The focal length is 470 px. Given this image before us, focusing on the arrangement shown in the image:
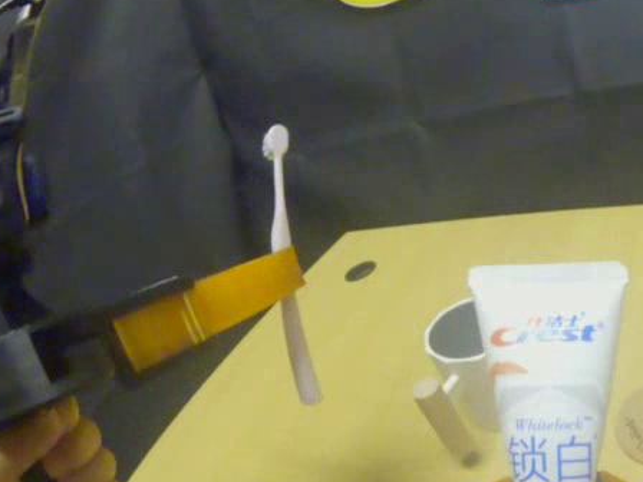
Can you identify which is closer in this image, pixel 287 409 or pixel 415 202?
pixel 287 409

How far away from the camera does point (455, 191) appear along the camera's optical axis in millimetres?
693

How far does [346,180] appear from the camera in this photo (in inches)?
32.19

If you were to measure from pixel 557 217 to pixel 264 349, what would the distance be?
0.46m

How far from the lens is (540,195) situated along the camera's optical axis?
0.60 m

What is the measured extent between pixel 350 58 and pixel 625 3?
42.4 centimetres

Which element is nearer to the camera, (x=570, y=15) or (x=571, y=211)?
(x=570, y=15)

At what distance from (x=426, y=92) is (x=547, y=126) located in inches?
7.61

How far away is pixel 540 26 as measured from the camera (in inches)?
19.73

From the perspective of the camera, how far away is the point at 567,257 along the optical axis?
1.570ft

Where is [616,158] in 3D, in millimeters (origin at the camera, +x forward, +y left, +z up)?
(504, -372, 135)

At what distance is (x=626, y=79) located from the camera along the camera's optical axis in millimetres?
451

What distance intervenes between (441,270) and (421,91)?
12.12 inches

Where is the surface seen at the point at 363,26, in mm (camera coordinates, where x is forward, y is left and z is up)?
(672, -27, 380)

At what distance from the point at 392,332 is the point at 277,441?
7.44 inches

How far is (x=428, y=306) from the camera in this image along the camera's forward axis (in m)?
0.53

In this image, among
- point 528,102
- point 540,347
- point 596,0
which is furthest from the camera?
point 528,102

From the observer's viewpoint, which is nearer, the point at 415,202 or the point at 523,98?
the point at 523,98

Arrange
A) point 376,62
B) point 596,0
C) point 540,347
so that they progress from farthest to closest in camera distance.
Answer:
point 376,62 → point 596,0 → point 540,347

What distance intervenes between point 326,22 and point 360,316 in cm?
53.8

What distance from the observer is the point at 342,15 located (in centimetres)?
68.6

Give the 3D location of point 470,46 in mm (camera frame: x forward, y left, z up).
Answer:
(579, -176, 314)

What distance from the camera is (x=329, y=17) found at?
703 millimetres
